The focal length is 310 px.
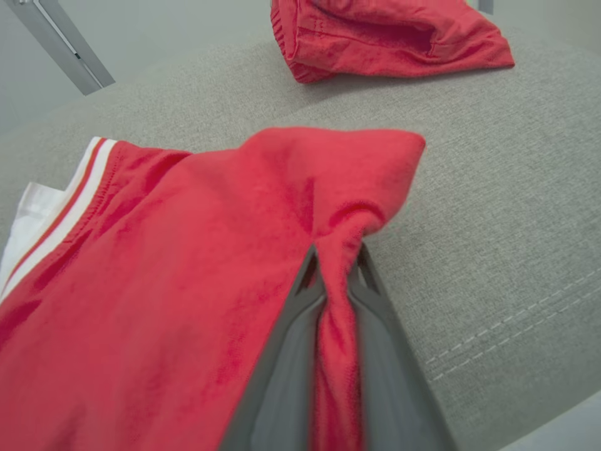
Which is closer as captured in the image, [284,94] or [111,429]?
[111,429]

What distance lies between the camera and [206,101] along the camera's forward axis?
0.271m

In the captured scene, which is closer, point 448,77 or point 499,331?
point 499,331

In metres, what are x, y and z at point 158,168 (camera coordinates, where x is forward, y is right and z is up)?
(0.184, -0.080, 0.033)

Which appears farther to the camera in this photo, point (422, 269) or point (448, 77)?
point (448, 77)

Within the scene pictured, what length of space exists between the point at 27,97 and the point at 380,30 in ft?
2.563

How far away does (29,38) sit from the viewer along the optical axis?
606 millimetres

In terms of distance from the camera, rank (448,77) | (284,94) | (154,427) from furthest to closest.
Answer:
1. (284,94)
2. (448,77)
3. (154,427)

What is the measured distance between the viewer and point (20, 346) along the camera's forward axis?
14.4 cm

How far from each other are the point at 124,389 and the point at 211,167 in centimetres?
9.7

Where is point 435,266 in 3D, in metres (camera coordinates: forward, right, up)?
(0.139, 0.063, -0.019)

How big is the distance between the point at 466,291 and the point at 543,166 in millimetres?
84

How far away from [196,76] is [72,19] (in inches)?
20.14

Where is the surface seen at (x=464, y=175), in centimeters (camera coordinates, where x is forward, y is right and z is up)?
(15.9, 8.8, 2.7)

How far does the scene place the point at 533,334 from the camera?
121 mm

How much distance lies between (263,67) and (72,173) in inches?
7.12

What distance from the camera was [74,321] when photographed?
0.142 meters

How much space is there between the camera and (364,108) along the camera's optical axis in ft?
0.692

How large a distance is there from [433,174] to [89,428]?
185 mm

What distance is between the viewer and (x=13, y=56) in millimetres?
614

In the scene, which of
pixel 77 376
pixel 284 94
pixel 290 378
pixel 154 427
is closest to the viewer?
pixel 290 378

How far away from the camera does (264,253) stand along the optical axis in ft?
0.403

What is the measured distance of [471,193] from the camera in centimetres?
15.2
